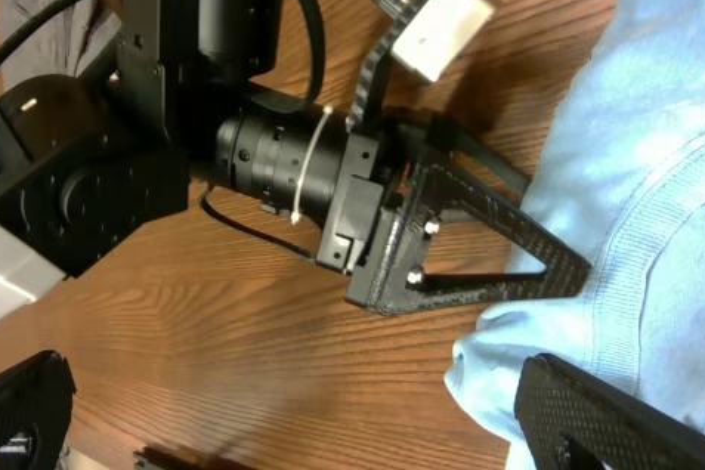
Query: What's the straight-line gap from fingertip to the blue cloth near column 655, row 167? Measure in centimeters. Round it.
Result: The blue cloth is 18 cm away.
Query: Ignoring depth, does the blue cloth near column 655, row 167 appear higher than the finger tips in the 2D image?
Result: Yes.
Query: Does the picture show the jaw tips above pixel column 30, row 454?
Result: Yes.
